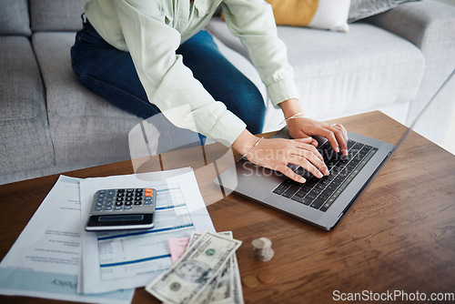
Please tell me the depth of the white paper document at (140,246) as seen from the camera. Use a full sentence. The white paper document at (140,246) appears at a camera distance of 97.2 cm.
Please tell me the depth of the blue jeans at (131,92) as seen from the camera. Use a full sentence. The blue jeans at (131,92) appears at a camera distance of 146.0 cm.
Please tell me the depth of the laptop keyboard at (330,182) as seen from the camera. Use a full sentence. The laptop keyboard at (330,182) appears at a camera distance of 111.4 cm.
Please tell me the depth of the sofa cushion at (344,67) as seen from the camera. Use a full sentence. The sofa cushion at (344,67) appears at a camera distance of 183.4 cm.
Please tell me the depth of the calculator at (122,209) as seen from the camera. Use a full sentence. The calculator at (122,209) appears at a camera distance of 101.8 cm.
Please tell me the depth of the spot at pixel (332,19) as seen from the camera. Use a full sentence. The spot at pixel (332,19) appears at a camera distance of 201.0 cm.
